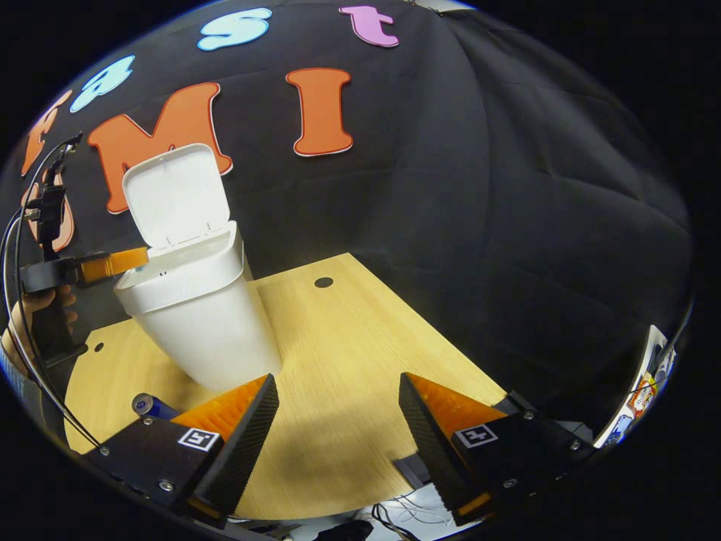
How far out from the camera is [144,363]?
1.230 feet

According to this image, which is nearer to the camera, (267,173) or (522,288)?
(267,173)

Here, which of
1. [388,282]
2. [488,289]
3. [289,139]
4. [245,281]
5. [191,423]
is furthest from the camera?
[388,282]

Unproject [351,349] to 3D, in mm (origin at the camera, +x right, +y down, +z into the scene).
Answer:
(-15, 172, 438)

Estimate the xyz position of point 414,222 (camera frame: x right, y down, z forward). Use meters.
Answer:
(0.168, -0.167, 0.710)

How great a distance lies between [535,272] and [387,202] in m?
0.494

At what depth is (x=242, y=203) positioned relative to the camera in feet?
1.696

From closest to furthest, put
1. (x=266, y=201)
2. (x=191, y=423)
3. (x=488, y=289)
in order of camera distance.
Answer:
(x=191, y=423), (x=266, y=201), (x=488, y=289)

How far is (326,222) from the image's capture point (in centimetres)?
66.3

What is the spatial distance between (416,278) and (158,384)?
0.835 meters

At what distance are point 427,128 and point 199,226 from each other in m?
0.619

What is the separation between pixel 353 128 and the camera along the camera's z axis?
1.695 feet

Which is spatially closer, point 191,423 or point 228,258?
point 191,423

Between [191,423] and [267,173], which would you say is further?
[267,173]

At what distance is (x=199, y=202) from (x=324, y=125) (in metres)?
0.358

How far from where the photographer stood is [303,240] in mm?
669

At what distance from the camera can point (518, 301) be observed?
0.598 metres

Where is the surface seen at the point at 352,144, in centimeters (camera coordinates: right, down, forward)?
(-1.1, -36.9, 54.5)

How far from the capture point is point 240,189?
0.493m

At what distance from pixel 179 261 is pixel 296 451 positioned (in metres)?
0.429

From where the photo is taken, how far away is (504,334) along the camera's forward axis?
26.37 inches

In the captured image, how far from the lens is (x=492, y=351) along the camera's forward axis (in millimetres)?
727

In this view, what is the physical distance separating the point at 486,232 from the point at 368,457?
0.633m
